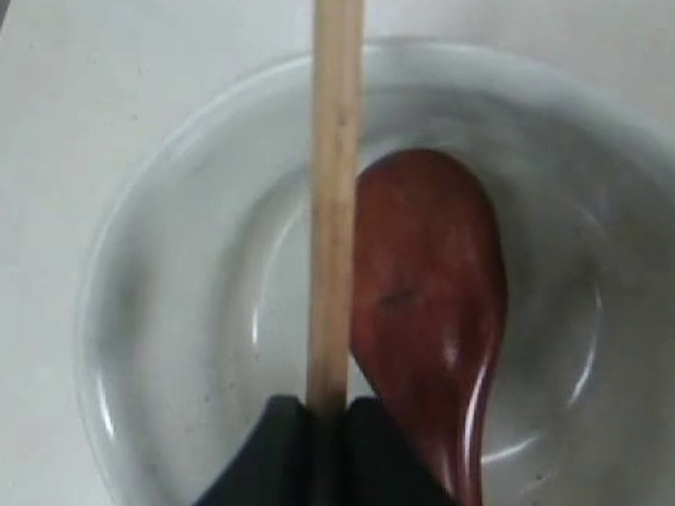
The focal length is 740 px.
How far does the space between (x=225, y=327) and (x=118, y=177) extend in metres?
0.053

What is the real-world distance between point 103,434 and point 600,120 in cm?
11.3

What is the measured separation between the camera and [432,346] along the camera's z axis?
14.3 centimetres

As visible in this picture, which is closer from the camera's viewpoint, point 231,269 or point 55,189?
point 231,269

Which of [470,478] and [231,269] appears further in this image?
[231,269]

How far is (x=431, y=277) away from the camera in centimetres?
14.4

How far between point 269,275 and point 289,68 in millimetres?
66

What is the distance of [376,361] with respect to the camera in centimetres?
14.8

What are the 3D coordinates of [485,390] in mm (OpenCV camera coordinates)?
(28, 26, 144)

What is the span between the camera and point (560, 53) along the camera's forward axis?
0.160 m

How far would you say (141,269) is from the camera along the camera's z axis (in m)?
0.147

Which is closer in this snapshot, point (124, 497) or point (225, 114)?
point (225, 114)

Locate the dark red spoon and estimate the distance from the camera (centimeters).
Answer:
(428, 280), 14.4 centimeters

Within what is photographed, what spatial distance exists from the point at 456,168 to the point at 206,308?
2.53 inches

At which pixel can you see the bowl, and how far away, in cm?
(163, 249), 14.9 cm

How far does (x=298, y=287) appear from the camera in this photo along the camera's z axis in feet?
0.591

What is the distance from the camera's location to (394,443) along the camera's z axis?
0.099 meters

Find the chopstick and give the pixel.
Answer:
(335, 159)

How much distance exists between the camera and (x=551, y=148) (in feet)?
0.478

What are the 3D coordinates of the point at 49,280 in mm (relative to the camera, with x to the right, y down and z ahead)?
(-83, 8, 212)
